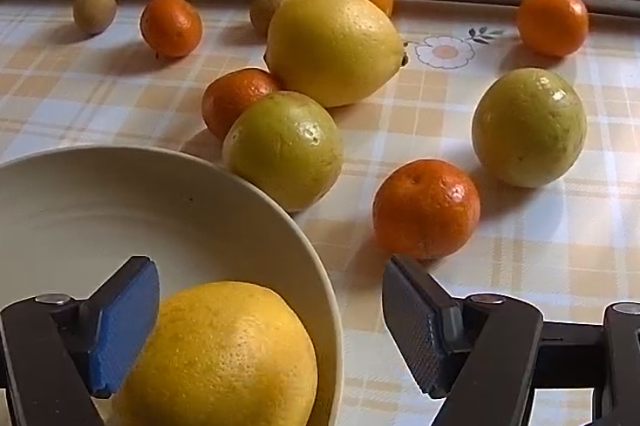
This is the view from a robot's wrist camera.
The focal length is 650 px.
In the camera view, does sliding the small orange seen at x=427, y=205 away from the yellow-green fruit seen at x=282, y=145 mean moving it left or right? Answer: right
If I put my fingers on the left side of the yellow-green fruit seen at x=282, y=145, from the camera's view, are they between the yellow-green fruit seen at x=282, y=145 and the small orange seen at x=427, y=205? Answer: no
